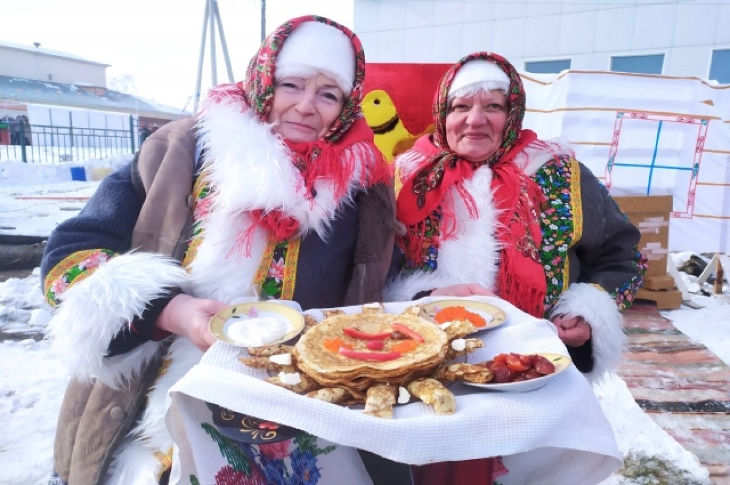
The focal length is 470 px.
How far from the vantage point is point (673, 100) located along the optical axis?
4.96 metres

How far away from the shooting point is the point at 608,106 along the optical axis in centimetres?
500

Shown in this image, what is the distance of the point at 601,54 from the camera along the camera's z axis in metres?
9.05

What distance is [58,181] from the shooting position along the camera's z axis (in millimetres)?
12469

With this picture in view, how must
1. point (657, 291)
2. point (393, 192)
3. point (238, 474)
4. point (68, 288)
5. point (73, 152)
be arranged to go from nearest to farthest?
point (238, 474) → point (68, 288) → point (393, 192) → point (657, 291) → point (73, 152)

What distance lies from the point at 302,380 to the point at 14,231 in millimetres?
6860

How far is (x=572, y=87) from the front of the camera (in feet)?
16.4

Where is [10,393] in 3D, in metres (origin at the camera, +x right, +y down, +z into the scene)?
(-2.03, 0.86, 2.67)

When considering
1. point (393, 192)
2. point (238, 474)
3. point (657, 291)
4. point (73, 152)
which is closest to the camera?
point (238, 474)

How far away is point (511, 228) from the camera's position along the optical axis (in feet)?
5.73

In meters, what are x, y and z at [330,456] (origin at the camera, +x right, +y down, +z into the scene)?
(-0.08, 0.47, 1.04)

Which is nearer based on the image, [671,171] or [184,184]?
[184,184]

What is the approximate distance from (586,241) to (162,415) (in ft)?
5.12

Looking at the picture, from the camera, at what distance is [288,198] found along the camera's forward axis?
1.33 metres

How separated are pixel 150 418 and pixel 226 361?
54cm

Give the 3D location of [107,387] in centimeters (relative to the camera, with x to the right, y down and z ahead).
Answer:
(-73, 41, 133)

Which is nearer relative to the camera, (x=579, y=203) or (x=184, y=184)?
(x=184, y=184)

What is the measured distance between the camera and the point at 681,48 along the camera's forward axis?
8508 millimetres

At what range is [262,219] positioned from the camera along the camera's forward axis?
1.38 meters

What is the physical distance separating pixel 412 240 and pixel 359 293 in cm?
42

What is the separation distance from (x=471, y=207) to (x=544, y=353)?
88 cm

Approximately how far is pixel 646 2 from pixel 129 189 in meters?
10.2

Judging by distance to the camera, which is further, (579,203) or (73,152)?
(73,152)
